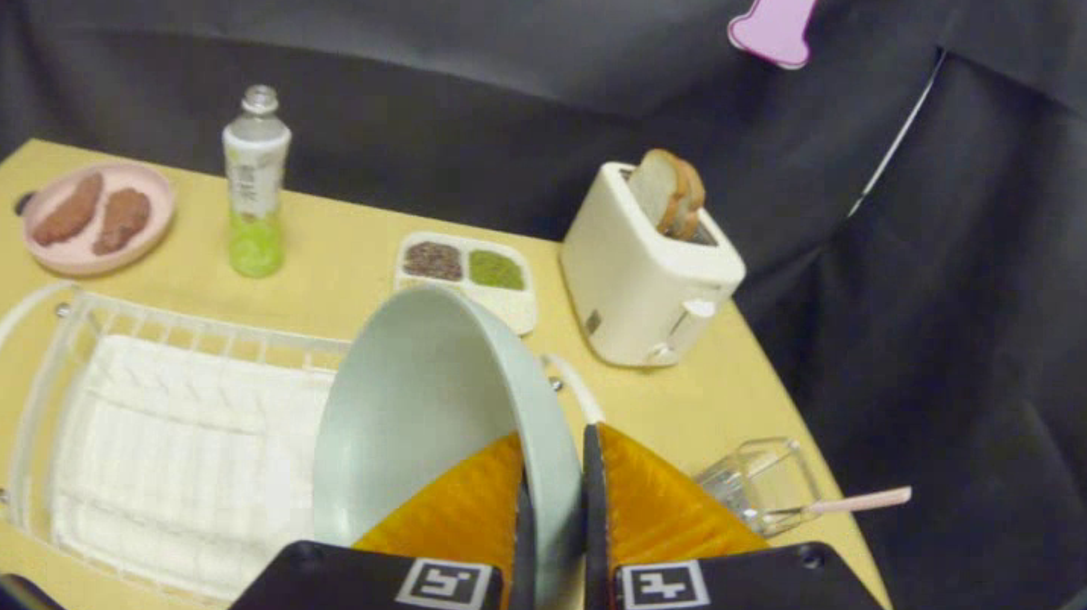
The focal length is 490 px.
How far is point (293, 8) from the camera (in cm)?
49.0
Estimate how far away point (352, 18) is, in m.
0.531
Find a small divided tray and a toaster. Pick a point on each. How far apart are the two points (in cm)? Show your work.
Small divided tray: pixel (466, 267), depth ≈ 58.6 cm
Toaster: pixel (649, 275), depth ≈ 47.5 cm
Offset in the image plane ≈ 20.3 cm
Depth offset = 58.6 - 47.5 = 11.1 cm
Total distance = √(offset in the image plane² + depth offset²) = √(20.3² + 11.1²) = 23.1 cm
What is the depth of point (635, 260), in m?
0.484
